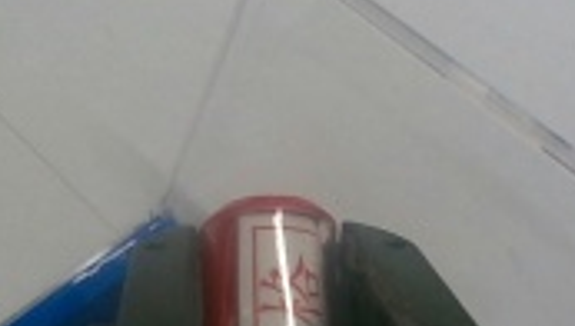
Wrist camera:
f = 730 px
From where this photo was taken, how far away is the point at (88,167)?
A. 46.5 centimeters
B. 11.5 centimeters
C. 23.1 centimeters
C.
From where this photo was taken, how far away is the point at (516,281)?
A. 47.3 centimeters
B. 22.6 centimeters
B.
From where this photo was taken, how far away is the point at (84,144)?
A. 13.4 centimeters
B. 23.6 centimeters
B.
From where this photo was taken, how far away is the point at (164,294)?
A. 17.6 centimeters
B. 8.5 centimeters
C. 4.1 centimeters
B.
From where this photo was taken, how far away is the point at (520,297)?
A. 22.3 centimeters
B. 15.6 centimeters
A.
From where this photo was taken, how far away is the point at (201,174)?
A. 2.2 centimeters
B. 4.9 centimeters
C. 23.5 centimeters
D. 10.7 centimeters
C.
